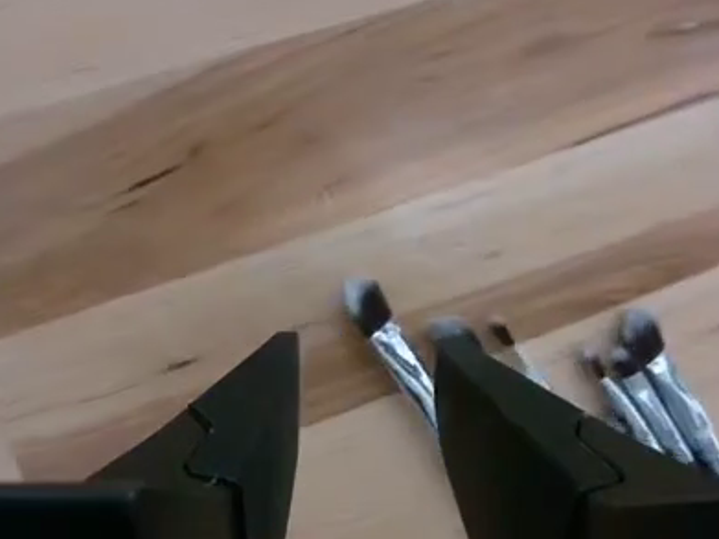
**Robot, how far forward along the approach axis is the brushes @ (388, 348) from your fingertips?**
About 0.033 m

